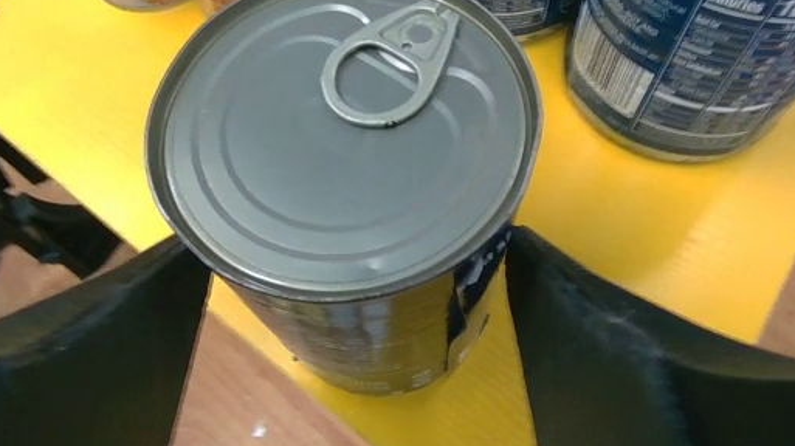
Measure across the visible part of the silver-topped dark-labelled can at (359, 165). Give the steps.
True span: about 6.8 cm
Endpoints: (233, 289), (503, 26)
Span in the image = sqrt((503 - 233)^2 + (289 - 26)^2) = 377 px
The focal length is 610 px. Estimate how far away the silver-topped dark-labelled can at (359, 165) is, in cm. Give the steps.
Depth = focal length * true span / span in the image = 610 * 6.8 / 377 = 11.0 cm
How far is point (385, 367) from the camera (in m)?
0.144
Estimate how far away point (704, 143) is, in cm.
20.7
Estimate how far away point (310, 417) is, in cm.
51.2
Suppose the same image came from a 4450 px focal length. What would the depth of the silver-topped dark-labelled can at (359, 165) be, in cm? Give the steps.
Depth = focal length * true span / span in the image = 4450 * 6.8 / 377 = 80.3 cm
